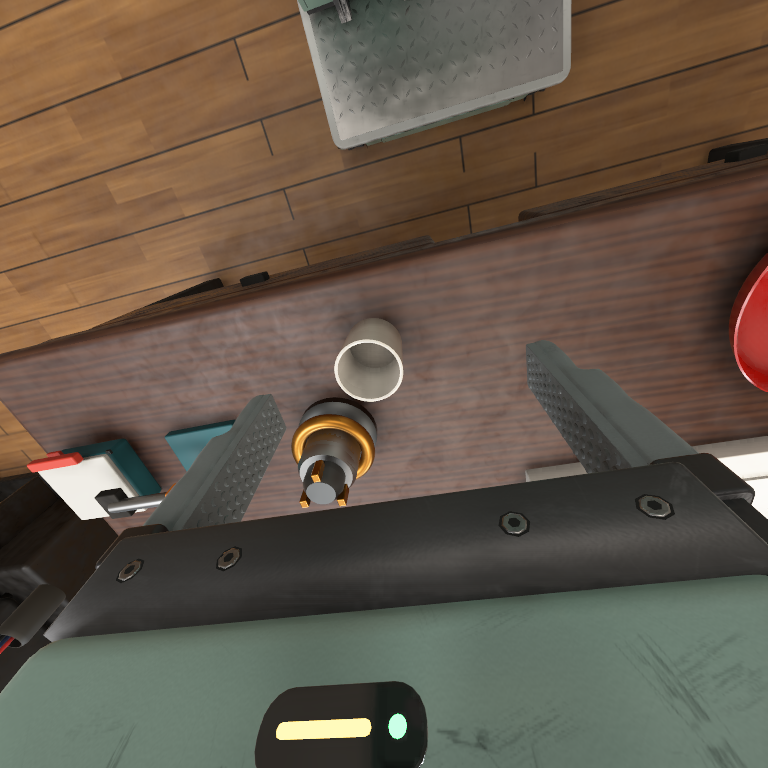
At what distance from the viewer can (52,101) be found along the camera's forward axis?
1.002m

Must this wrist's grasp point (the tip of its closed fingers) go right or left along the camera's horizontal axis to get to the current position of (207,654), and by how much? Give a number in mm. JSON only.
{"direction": "left", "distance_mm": 30}

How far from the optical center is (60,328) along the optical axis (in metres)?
1.344

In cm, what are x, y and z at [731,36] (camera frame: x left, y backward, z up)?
(-87.3, -86.5, 87.3)

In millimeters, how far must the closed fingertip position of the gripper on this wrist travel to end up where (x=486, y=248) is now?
363

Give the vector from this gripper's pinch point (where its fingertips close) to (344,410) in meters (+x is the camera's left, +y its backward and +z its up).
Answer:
(0.068, -0.388, -0.039)

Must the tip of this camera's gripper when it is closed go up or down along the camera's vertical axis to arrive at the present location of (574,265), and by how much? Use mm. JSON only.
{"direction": "up", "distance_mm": 156}

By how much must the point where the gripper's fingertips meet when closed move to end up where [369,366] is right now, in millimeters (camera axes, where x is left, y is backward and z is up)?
(28, -372, 29)

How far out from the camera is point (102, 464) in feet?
1.890

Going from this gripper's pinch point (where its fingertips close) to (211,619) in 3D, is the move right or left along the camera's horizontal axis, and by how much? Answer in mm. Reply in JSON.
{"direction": "left", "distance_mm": 32}

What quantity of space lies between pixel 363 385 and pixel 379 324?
0.282ft

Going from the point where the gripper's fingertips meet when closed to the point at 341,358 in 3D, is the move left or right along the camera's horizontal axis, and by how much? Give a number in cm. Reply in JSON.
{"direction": "left", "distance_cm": 6.1}

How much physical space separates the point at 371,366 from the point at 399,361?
11.2 cm

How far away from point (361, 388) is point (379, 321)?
3.80 inches

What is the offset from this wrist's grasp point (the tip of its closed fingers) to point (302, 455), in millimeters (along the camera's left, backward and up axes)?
(121, -336, -99)

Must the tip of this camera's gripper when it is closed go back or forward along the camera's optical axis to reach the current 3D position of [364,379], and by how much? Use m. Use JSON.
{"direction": "forward", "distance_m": 0.337}

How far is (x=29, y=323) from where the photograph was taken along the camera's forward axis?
134.1cm

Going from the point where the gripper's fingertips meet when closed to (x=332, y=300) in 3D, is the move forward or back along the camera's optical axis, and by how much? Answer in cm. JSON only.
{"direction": "forward", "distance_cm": 33.3}

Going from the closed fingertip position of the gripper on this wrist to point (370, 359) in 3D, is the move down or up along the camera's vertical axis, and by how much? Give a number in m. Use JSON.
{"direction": "up", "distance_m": 0.039}

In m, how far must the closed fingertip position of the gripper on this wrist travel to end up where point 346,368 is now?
0.327
